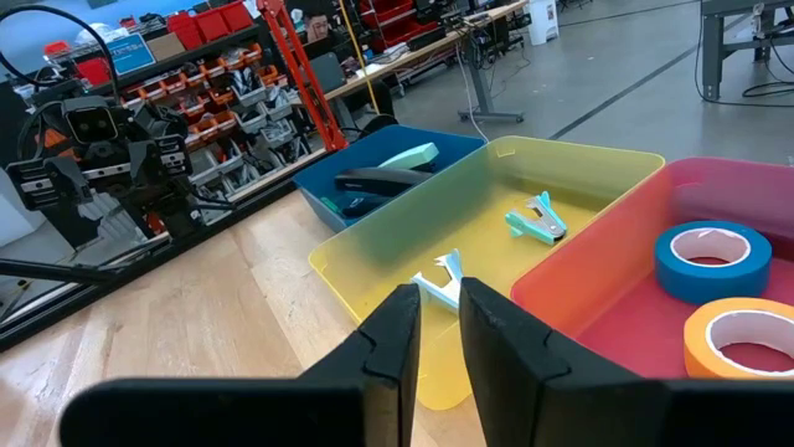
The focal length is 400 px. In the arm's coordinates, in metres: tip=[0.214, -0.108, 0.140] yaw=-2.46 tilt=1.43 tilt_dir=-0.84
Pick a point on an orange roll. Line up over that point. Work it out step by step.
Orange roll: pixel (744, 335)
Where the gripper would land: below the picture
Gap right in the picture: about 0.137 m
Gap up in the picture: about 0.075 m
Picture right, in the arm's axes = (cos(yaw), sin(yaw)) = (cos(-2.46), sin(-2.46)) = (-0.777, -0.630)
Picture up, in the arm's axes = (-sin(yaw), cos(yaw)) = (0.630, -0.777)
Move = gap right * picture right + gap up * picture up = 0.137 * (-0.777, -0.630) + 0.075 * (0.630, -0.777) = (-0.059, -0.145) m
Goal = tip + move = (0.214, -0.108) + (-0.059, -0.145) = (0.155, -0.253) m
Length of the move = sqrt((-0.059)^2 + (-0.145)^2) = 0.157 m
Lined up before the move (within 0.02 m)? 0.157 >= 0.02, so no
